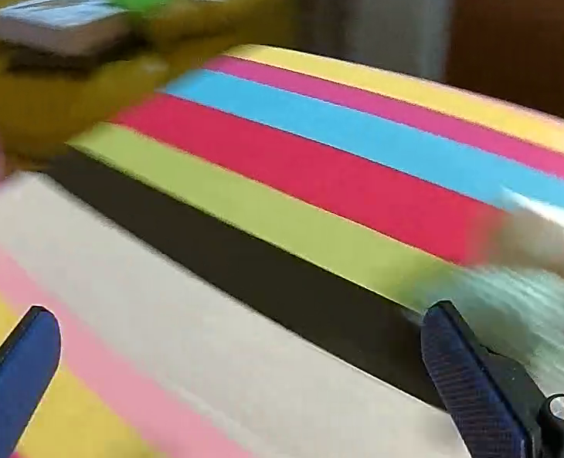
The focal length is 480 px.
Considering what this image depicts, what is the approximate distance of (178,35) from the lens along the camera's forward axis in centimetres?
96.2

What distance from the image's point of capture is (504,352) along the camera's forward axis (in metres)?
0.19

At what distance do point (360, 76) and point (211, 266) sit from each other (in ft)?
0.94

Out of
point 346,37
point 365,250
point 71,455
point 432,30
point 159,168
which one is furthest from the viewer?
point 346,37

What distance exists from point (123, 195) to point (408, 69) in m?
1.44

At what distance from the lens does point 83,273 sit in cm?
26.2

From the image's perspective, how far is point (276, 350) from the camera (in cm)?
22.3

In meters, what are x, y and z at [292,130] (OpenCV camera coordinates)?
(0.009, -0.080, 0.379)

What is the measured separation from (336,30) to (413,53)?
13.58 inches

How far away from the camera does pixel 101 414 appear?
19.4 centimetres

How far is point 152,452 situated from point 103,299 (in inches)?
3.80

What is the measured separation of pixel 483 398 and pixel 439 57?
2.326 feet

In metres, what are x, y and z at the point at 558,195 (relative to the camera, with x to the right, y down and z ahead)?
(0.202, -0.019, 0.306)

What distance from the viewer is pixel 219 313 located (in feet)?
0.79

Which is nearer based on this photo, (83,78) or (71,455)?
(71,455)

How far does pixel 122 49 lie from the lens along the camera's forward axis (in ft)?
3.61

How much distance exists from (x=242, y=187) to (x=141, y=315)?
0.394 feet

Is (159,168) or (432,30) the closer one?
(159,168)

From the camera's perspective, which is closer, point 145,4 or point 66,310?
point 66,310

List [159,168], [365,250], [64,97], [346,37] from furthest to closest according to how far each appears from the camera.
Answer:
[346,37] → [64,97] → [159,168] → [365,250]

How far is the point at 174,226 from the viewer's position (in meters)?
0.29

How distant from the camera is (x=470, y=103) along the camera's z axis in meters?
0.41

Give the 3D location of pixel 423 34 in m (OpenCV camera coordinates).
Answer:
(0.478, -0.632, 1.437)
